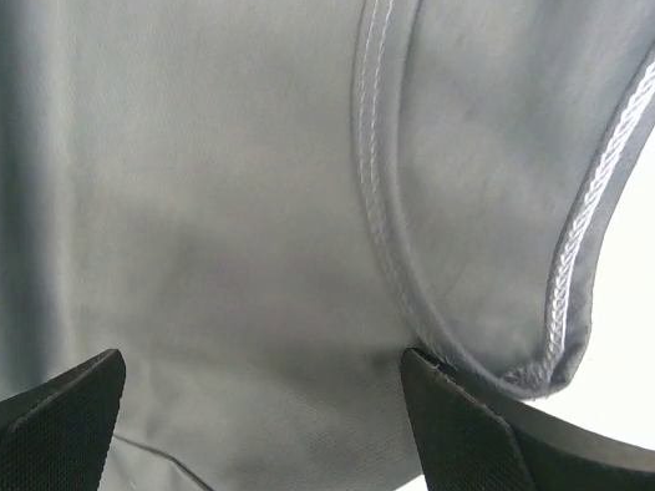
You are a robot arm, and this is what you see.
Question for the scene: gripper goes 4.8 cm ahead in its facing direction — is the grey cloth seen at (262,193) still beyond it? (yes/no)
no

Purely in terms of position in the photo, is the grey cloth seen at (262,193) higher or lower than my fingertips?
higher

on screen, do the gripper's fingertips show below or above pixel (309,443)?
above

